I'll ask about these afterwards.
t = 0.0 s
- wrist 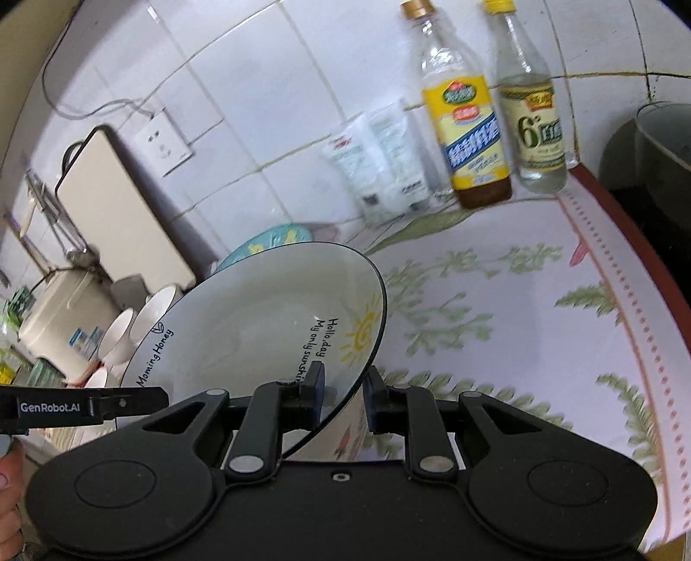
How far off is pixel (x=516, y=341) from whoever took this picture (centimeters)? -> Close to 23.4 cm.
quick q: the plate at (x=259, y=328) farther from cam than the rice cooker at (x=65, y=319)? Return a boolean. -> false
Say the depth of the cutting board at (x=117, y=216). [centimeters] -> Close to 49.3 cm.
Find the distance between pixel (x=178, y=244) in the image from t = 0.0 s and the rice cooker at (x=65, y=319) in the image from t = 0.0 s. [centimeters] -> About 34.5 cm, straight-line.
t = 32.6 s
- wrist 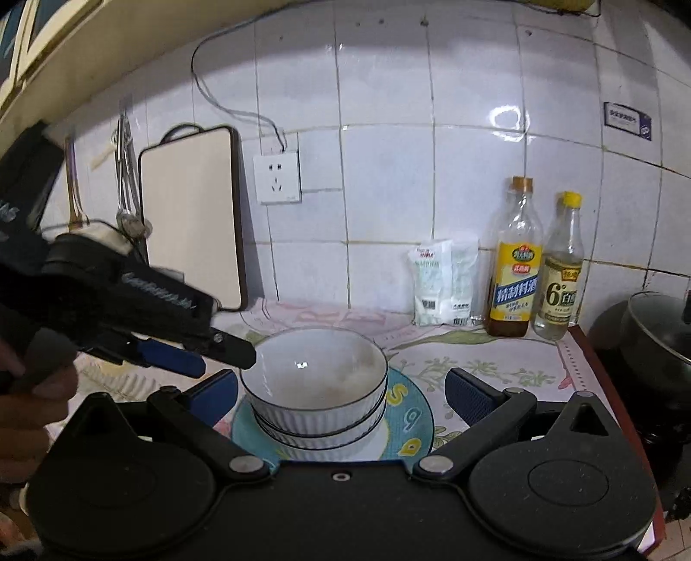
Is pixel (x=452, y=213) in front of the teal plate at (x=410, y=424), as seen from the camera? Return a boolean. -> false
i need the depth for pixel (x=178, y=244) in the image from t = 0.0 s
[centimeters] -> Pixel (x=178, y=244) in the image from t = 0.0 s sits about 52.4 cm away.
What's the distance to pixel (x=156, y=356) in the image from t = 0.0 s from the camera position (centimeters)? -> It's 21.4 cm away.
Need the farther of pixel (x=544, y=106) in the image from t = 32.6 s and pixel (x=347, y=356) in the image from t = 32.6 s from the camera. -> The more distant is pixel (x=544, y=106) in the image from t = 32.6 s.
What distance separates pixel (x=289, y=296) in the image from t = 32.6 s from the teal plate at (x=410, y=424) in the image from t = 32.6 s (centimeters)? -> roughly 40.8 cm
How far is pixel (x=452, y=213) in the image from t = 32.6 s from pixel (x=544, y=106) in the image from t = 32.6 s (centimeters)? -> Straight line: 25.5 cm.
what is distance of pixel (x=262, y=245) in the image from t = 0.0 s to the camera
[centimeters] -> Roughly 51.0 cm from the viewpoint.
